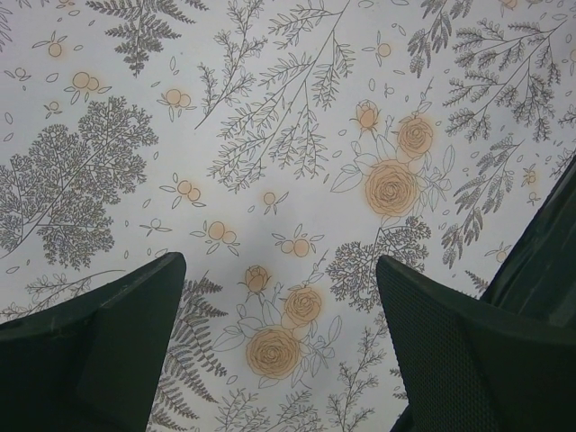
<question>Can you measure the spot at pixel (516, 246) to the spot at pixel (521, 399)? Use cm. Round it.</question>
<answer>25 centimetres</answer>
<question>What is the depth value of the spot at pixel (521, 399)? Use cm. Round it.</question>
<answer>6 centimetres</answer>
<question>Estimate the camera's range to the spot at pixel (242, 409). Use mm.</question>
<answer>259 millimetres</answer>
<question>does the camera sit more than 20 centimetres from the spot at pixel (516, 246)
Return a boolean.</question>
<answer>True</answer>
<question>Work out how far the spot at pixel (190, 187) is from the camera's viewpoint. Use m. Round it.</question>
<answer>0.24 metres</answer>
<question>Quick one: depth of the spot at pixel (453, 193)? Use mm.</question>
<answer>260 millimetres</answer>
